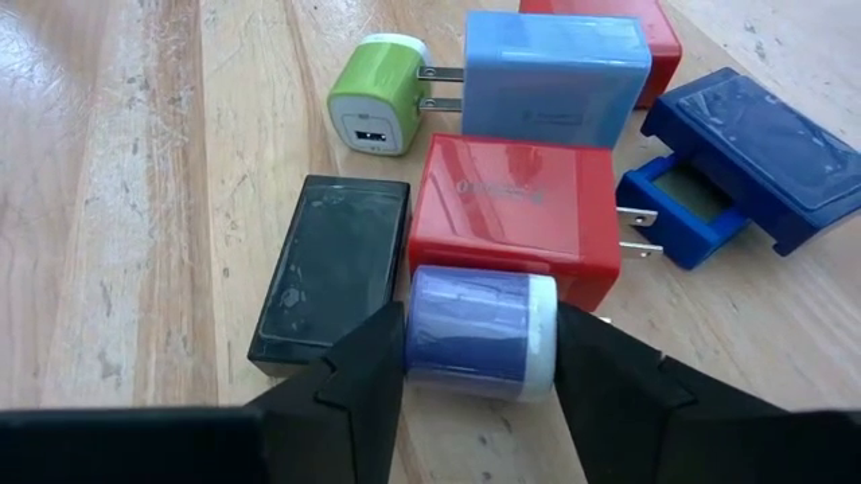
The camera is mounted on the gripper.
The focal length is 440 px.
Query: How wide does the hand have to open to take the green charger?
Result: 3.0 cm
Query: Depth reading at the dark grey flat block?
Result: 12.1 cm
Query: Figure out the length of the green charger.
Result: 4.4 cm
